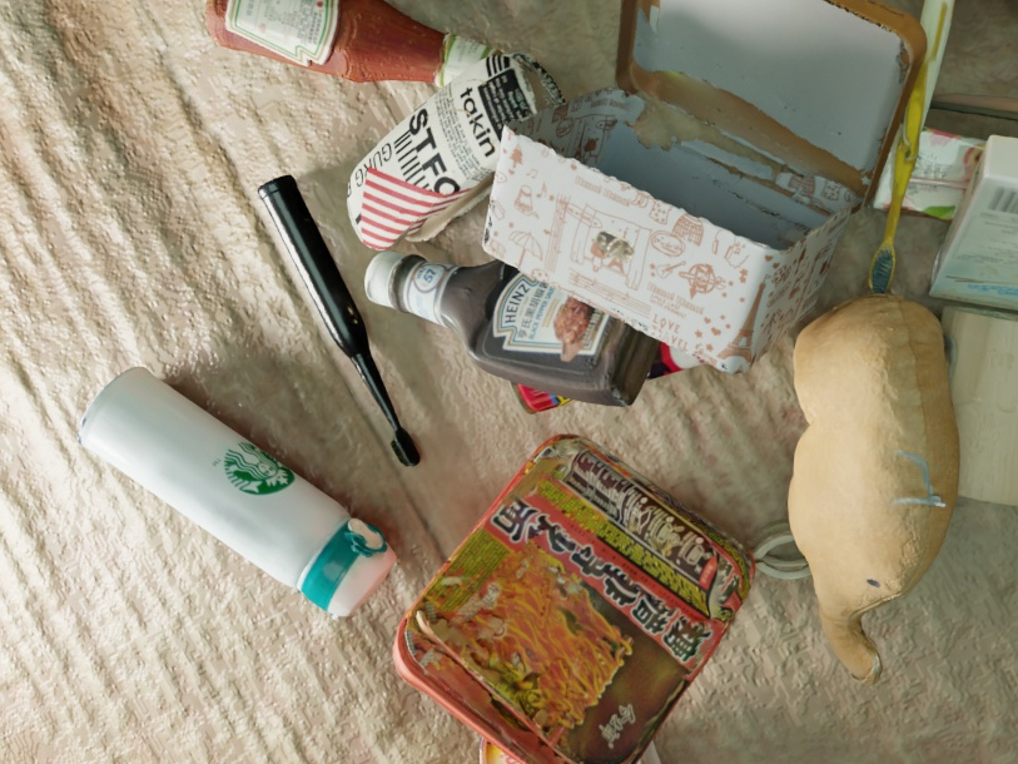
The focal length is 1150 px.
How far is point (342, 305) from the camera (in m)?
0.763
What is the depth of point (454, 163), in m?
0.682
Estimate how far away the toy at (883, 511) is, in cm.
65.4
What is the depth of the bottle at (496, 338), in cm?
70.5
